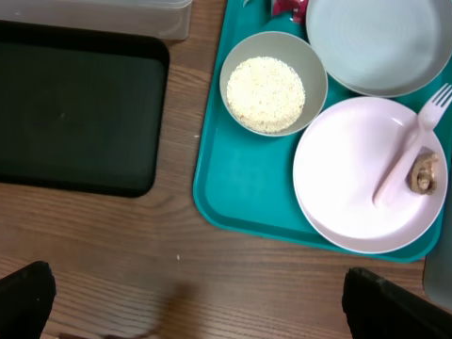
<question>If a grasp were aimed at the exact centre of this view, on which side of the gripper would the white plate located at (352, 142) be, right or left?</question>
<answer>right</answer>
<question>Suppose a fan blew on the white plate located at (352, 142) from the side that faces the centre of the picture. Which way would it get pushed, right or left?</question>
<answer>right</answer>
